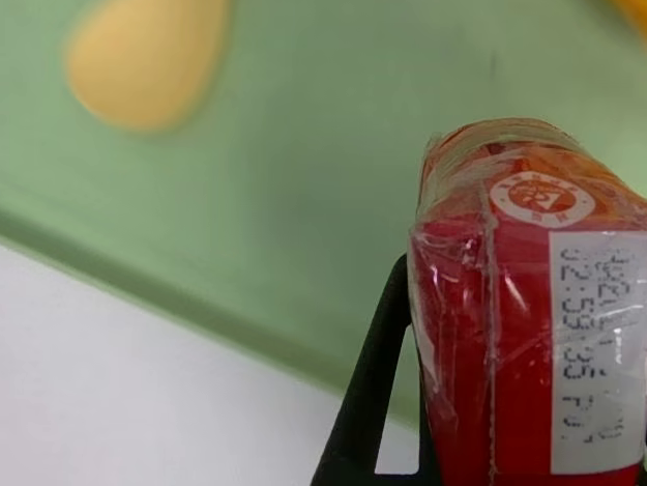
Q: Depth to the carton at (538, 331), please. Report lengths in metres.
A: The carton at (538, 331) sits about 0.072 m away.
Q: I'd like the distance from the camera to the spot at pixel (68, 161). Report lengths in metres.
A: 0.233 m or so.
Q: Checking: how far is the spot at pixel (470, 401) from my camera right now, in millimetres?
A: About 77 mm.
